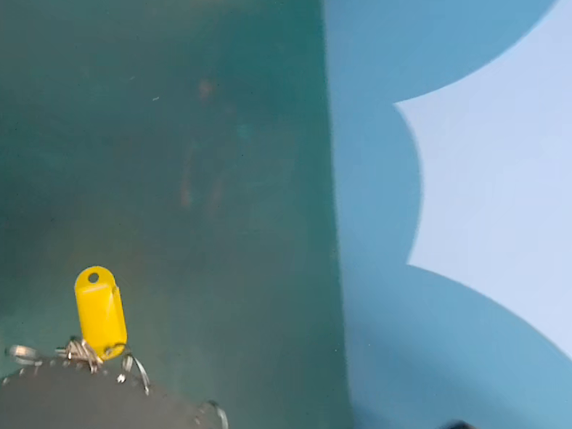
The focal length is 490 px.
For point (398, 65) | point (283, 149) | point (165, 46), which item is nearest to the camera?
point (165, 46)

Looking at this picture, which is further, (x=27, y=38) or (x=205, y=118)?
(x=205, y=118)

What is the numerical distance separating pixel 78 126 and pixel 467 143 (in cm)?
53.3

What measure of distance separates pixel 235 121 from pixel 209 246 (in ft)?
0.43

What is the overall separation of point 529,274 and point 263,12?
0.44 metres

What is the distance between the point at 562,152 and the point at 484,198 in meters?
0.09

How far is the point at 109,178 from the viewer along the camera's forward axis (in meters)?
0.35

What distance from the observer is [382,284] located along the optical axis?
2.454 feet

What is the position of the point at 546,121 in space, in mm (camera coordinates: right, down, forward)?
(298, -102, 667)

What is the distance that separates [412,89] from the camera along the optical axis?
2.388ft

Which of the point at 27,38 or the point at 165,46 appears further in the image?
the point at 165,46

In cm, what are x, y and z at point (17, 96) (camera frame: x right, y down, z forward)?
(-17.0, -6.9, 28.1)

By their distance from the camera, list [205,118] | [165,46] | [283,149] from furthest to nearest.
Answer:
[283,149]
[205,118]
[165,46]

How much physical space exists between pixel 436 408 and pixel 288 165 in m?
0.38

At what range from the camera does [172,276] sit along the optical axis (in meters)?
0.40

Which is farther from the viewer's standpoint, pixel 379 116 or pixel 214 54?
pixel 379 116

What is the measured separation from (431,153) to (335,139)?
13.1 centimetres

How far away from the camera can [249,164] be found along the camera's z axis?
522 millimetres

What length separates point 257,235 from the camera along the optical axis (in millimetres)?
528

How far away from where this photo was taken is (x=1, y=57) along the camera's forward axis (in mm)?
272

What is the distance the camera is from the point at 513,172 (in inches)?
26.91

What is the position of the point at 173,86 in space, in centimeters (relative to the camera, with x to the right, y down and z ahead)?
(-10.1, -10.3, 41.8)

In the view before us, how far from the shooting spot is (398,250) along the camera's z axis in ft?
2.44
